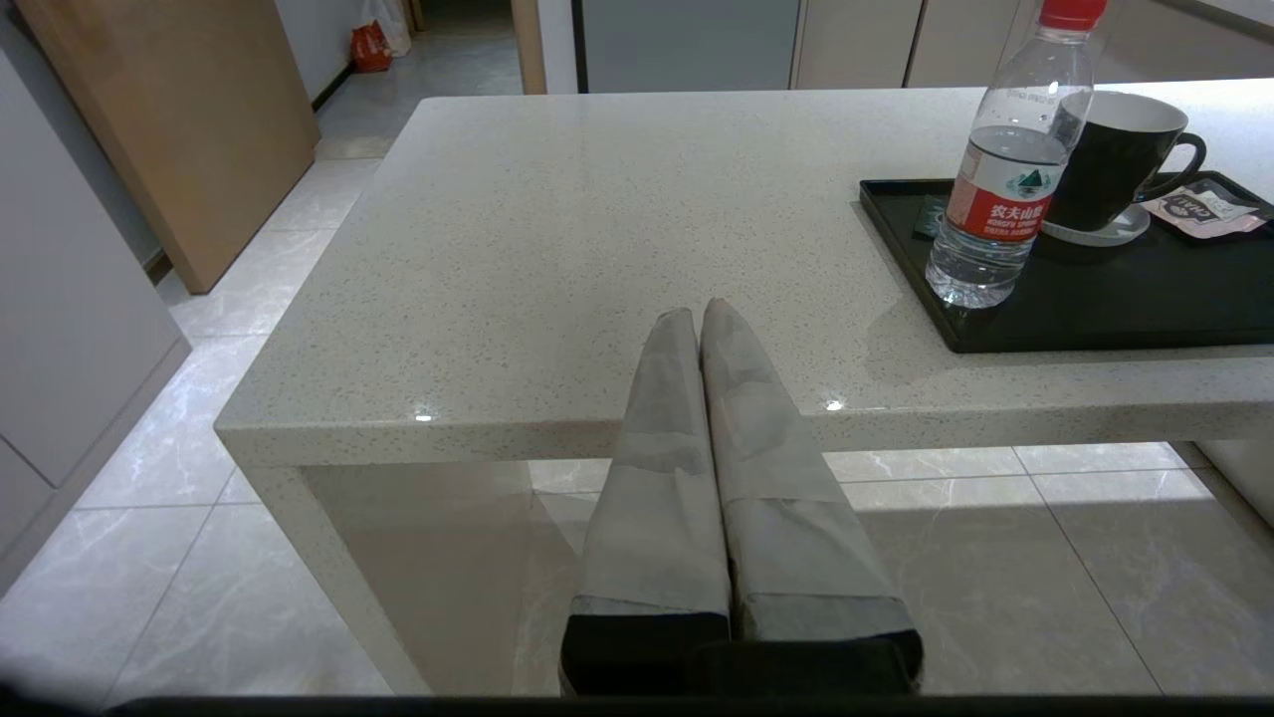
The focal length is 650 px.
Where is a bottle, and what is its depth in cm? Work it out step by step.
Pixel: (1032, 111)
Opposite edges: (972, 131), (1065, 166)
Span in the image = √((1065 − 972)² + (166 − 131)²) = 99 px
Physical span ≈ 6.3 cm
Depth = focal length × physical span / span in the image = 650 × 6.3 / 99 = 41.4 cm
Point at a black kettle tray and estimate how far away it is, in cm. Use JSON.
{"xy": [1161, 292], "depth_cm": 52.5}
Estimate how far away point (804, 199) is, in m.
0.655
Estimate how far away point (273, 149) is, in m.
2.666
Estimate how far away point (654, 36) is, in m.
1.973
